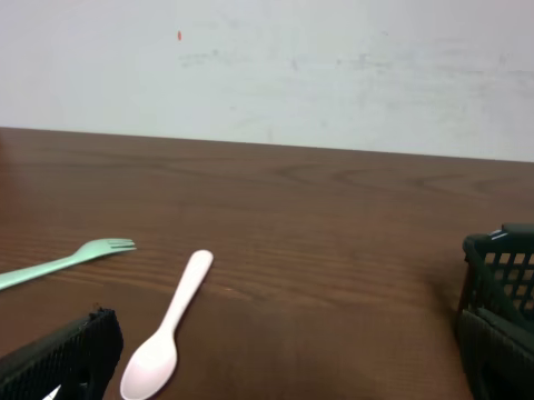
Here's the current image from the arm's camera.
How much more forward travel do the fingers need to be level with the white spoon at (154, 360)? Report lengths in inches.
Around 4.5 in.
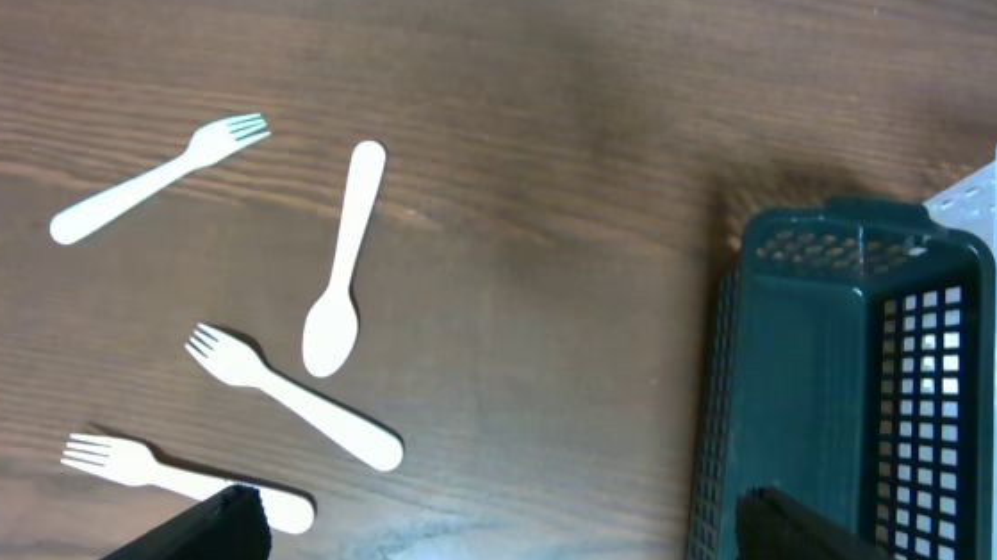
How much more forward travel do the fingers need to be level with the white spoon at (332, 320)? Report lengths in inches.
Around 10.5 in.
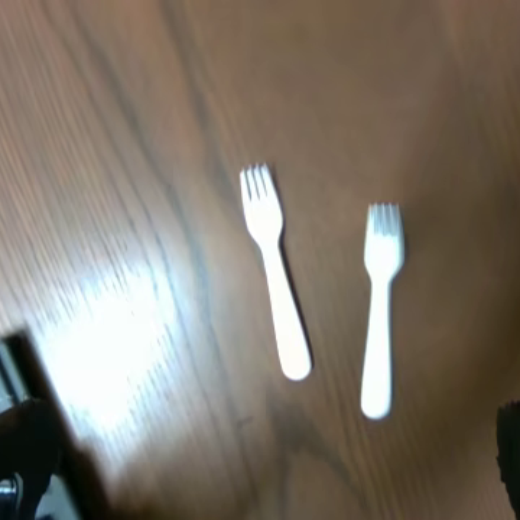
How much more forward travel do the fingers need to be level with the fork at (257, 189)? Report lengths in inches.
Around 10.8 in.
